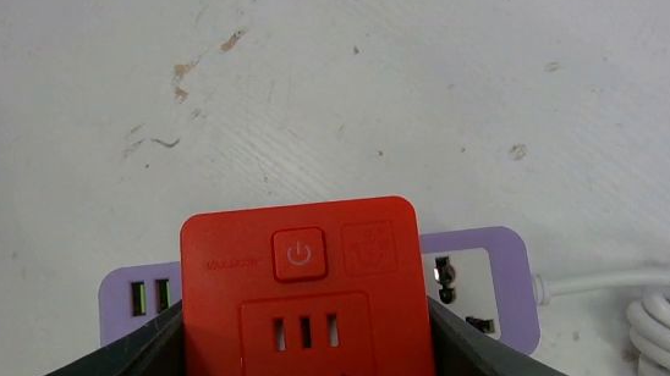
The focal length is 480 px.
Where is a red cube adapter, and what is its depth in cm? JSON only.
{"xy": [308, 341], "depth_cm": 11.6}
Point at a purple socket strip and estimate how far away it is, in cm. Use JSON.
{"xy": [517, 308], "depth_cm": 17.1}
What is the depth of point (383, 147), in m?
0.246
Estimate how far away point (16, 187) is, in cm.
27.7
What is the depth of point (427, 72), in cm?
24.6
